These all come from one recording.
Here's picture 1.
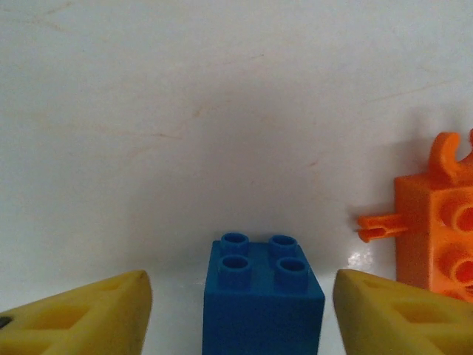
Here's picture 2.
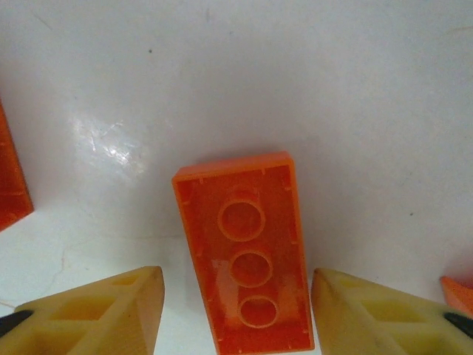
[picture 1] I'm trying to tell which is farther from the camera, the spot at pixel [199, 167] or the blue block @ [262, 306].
the spot at pixel [199, 167]
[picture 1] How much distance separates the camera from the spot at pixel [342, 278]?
86 mm
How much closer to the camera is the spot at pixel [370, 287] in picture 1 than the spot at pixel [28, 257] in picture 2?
25 mm
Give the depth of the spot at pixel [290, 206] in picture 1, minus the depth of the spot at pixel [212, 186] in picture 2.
21 mm
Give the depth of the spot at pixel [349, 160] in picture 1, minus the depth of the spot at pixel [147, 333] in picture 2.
22 mm
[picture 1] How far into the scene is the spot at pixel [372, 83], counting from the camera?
93 mm
